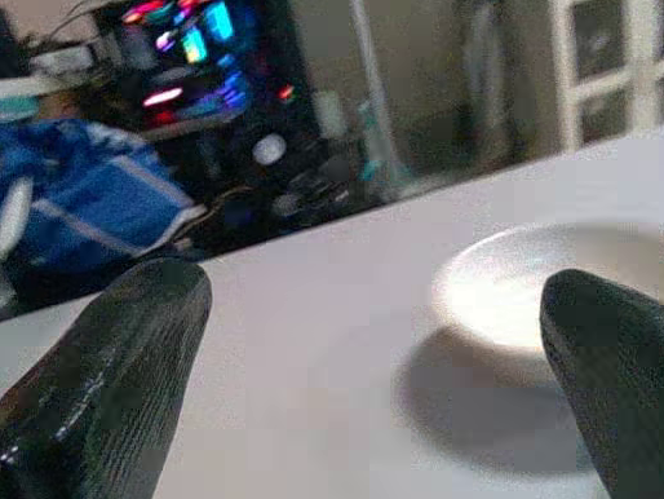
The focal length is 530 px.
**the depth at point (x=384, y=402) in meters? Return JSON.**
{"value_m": 0.338}

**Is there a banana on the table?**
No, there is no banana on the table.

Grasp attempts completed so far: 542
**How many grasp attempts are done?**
542 grasp attempts

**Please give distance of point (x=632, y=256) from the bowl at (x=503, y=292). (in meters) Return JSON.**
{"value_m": 0.083}

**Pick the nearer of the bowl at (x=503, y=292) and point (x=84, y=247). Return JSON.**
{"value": "bowl at (x=503, y=292)"}

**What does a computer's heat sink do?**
Draws heat away from components

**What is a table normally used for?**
Putting things on

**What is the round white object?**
It is a white bowl or shallow dish.

